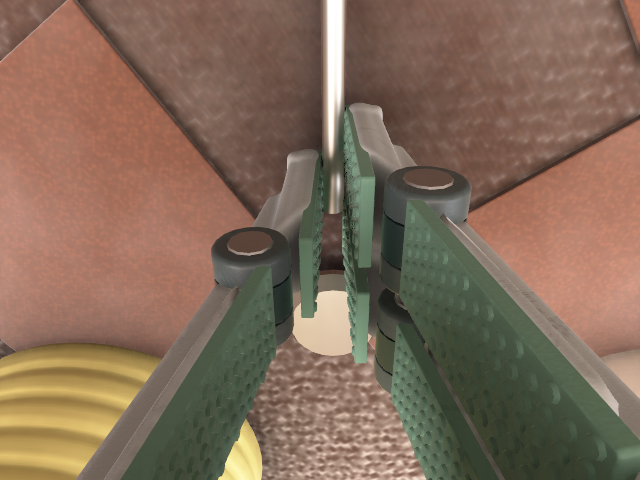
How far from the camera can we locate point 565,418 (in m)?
0.061

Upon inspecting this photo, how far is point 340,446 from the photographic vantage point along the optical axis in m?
0.288

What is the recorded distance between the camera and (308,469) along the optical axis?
0.298 m

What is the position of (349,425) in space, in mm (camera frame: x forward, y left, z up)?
(279, -16, -103)

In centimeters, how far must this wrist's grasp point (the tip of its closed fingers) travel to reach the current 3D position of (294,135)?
4.0

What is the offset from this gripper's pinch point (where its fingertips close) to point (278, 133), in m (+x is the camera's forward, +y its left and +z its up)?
(0.022, 0.021, 0.030)

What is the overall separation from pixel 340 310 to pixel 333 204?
0.047 metres

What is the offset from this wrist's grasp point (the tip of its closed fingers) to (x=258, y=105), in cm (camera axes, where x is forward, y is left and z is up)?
(1.7, 2.8, 4.0)

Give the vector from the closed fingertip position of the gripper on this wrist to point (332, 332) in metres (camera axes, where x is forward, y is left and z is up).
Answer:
(0.040, -0.001, -0.051)

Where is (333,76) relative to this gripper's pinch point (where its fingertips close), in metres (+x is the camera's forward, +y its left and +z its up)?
(-0.010, 0.000, 0.042)

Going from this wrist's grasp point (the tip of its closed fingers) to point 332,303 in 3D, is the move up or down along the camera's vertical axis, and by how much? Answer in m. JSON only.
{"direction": "down", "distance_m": 0.038}

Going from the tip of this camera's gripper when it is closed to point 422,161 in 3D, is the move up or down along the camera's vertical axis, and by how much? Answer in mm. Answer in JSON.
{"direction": "up", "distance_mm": 20}

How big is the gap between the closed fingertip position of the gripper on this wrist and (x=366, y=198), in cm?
5.3

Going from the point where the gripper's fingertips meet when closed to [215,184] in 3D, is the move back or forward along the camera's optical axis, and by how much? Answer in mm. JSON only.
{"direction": "forward", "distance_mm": 29}

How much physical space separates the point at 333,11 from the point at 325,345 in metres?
0.133

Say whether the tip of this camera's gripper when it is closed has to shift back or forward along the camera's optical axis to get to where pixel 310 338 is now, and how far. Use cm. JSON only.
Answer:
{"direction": "forward", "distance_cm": 4.2}

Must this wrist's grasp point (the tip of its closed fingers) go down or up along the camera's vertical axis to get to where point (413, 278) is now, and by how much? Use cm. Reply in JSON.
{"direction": "down", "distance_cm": 2.0}

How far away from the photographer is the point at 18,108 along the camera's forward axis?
19.0 centimetres

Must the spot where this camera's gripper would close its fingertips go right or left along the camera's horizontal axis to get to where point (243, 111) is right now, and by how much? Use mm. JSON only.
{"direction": "left", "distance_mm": 34}
